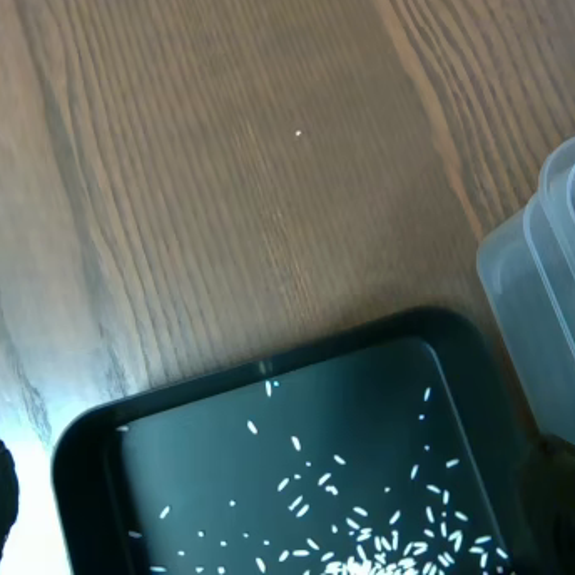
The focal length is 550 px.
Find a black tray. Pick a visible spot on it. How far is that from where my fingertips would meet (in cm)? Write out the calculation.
Where the fingertips would meet: pixel (257, 468), depth ≈ 9.5 cm
Black tray: pixel (164, 450), depth ≈ 25.7 cm
Ahead = object depth - fingertip depth = 25.7 - 9.5 = 16.2 cm
Right of the fingertips ≈ -4.6 cm
Down from the fingertips ≈ 4.9 cm
Distance = sqrt(ahead^2 + right^2 + down^2) = sqrt(16.2^2 + (-4.6)^2 + 4.9^2) = 17.5 cm
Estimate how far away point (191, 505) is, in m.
0.253
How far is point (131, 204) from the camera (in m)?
0.281
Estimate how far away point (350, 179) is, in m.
0.283
